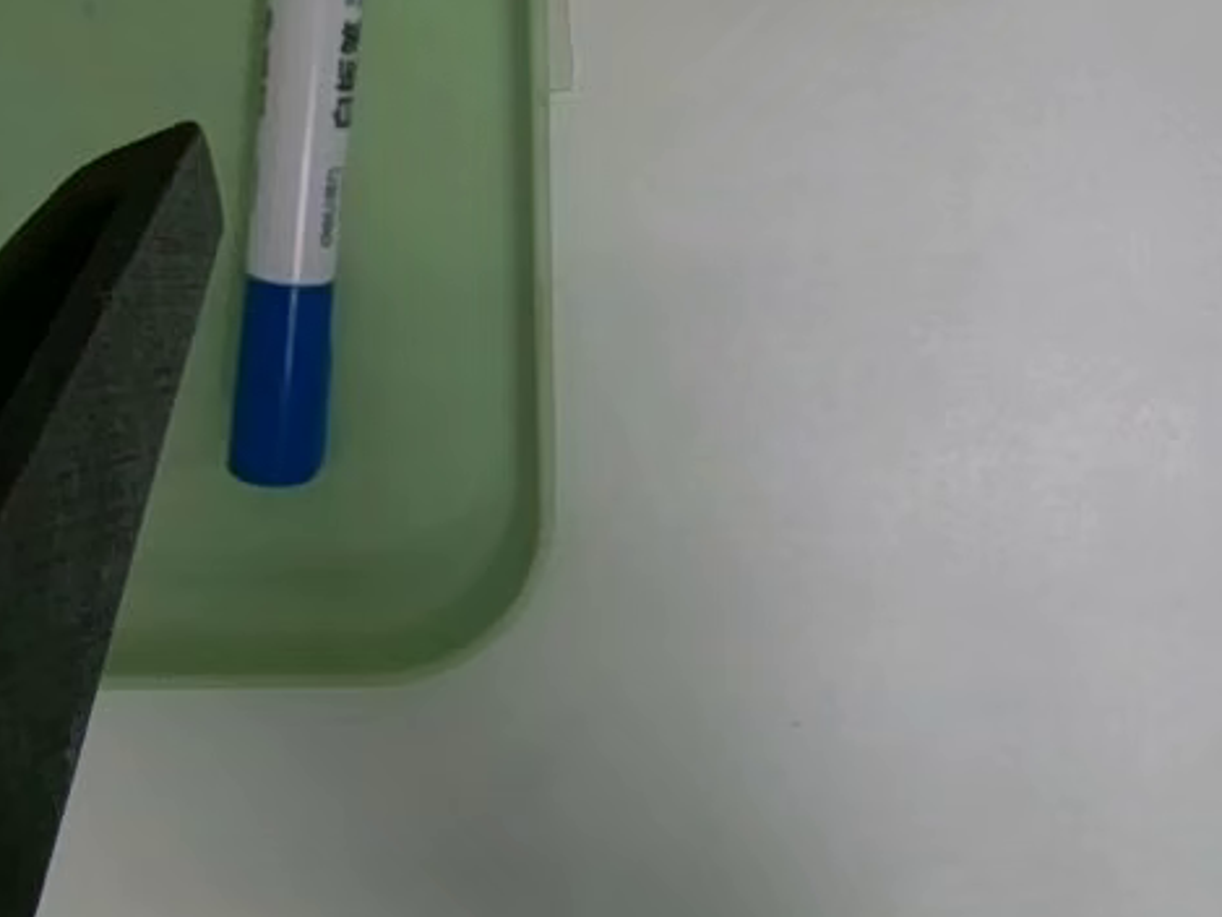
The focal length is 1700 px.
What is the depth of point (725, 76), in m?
0.31
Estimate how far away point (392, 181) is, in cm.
30.7
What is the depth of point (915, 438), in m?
0.33
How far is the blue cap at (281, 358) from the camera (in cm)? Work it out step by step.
True span: about 3.7 cm
Edges: (274, 485), (286, 288)
Span in pixels = sqrt((286 - 274)^2 + (485 - 288)^2) = 197 px
Distance = focal length * true span / span in pixels = 1700 * 3.7 / 197 = 31.9 cm
